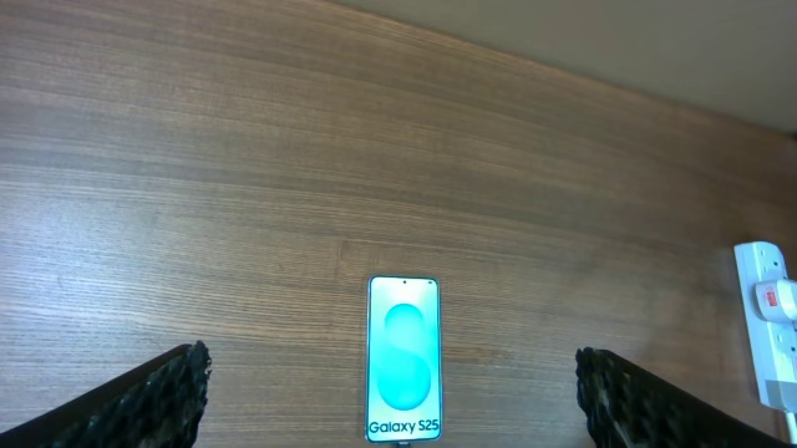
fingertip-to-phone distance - 0.291 m
